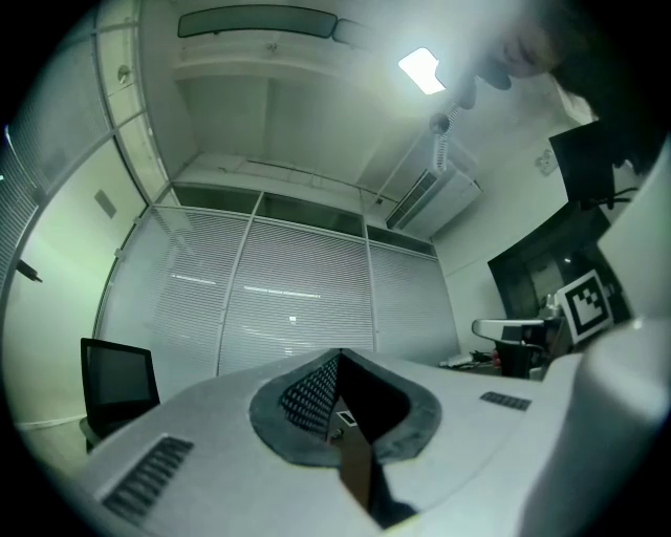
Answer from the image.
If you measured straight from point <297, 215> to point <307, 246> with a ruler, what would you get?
approx 45 cm
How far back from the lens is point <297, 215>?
I'd estimate 174 cm.
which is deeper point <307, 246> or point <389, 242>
The farther one is point <389, 242>.
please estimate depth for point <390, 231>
Roughly 215 cm.
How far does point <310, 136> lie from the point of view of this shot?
170 cm or so.
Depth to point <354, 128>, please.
Its depth is about 160 cm.
